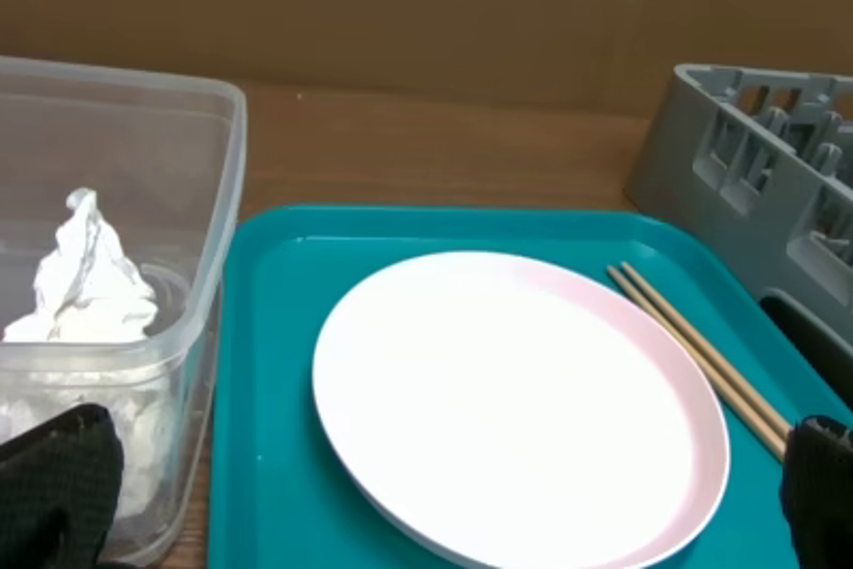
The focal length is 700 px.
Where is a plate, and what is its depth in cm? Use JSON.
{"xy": [522, 418], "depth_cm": 31.6}
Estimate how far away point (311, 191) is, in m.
0.461
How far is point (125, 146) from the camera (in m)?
0.329
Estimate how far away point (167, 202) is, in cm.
34.9
